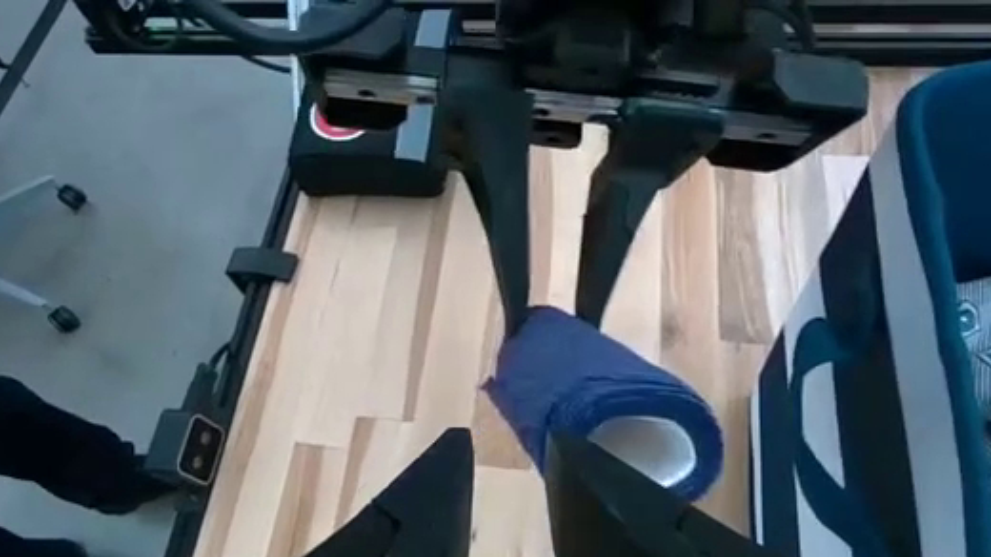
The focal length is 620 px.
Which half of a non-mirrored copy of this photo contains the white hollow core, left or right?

right

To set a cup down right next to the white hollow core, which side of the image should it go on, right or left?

right

